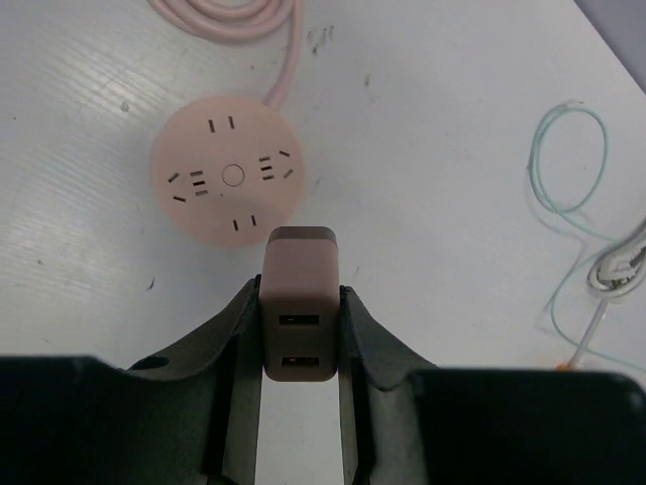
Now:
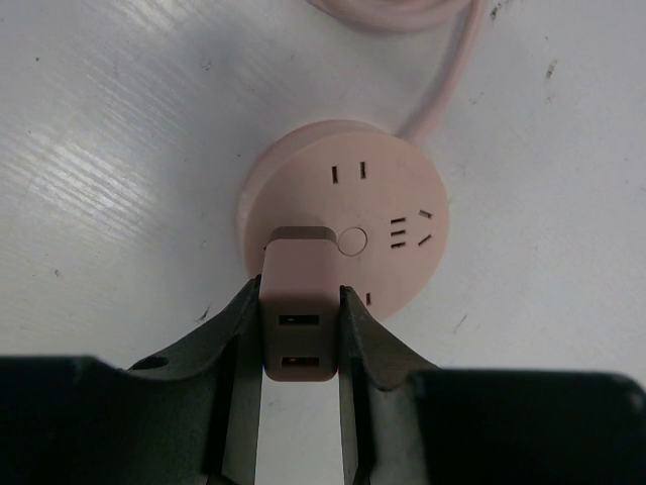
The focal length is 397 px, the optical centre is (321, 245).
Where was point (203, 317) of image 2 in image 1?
[151, 287]
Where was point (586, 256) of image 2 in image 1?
[442, 209]
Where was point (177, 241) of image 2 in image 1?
[123, 230]
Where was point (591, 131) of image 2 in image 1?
[412, 117]
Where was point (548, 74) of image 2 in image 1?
[366, 83]
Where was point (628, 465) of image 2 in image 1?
on the gripper
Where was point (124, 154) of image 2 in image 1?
[78, 172]
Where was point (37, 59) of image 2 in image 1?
[15, 118]
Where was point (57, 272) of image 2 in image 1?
[40, 262]
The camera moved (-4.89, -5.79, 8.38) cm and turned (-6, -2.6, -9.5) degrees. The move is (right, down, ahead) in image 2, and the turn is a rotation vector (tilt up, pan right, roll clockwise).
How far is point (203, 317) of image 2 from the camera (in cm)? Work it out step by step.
Match in image 1: (151, 287)
Lens distortion: small
Without the rotation = (151, 287) rotated by (6, 2.6, 9.5) degrees = (171, 219)
Shift in y = 219 − 317 = -98 px
Pixels from centre = 219 − 245 = -26 px
Depth = (focal length × move down − pixels from centre × move ahead) ÷ shift = (397 × (-5.79) − (-26) × 8.38) ÷ (-98) = (-2298.63 − (-217.88)) ÷ (-98) = -2080.75 ÷ (-98) = 21.2 cm
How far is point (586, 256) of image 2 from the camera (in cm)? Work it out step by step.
Match in image 1: (442, 209)
Lens distortion: small
Without the rotation = (442, 209) rotated by (6, 2.6, 9.5) degrees = (472, 189)
Shift in x = 472 − 586 = -114 px
Pixels from centre = 472 − 321 = 151 px
Depth = (focal length × move right − pixels from centre × move ahead) ÷ shift = (397 × (-4.89) − 151 × 8.38) ÷ (-114) = (-1941.33 − 1265.38) ÷ (-114) = -3206.71 ÷ (-114) = 28.1 cm
